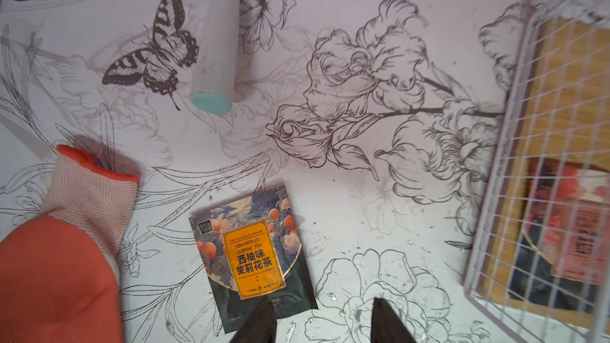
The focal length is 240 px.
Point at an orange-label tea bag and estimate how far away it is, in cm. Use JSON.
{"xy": [253, 258], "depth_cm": 18.0}
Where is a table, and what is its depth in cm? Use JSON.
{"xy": [362, 207], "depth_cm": 18.2}
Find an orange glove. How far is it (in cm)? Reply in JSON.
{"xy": [51, 281], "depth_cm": 18.1}
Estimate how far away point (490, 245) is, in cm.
16.8
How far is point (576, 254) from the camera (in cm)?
15.8
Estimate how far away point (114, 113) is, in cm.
18.9
